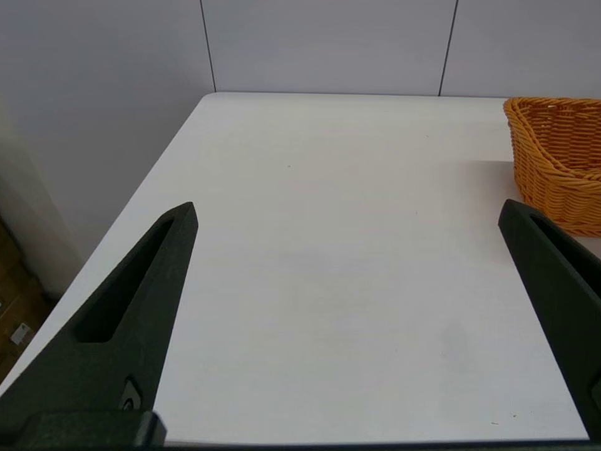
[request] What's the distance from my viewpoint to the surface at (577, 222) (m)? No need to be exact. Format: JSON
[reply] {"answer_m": 0.39}
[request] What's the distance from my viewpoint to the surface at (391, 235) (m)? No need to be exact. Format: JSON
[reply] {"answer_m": 0.43}
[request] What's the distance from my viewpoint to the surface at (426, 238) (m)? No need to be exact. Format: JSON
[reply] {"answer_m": 0.42}
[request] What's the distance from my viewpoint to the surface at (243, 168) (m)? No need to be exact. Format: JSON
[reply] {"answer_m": 0.53}
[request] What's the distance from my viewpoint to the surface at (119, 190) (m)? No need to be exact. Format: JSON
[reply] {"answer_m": 0.89}
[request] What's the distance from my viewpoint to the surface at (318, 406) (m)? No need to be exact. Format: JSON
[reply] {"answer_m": 0.29}
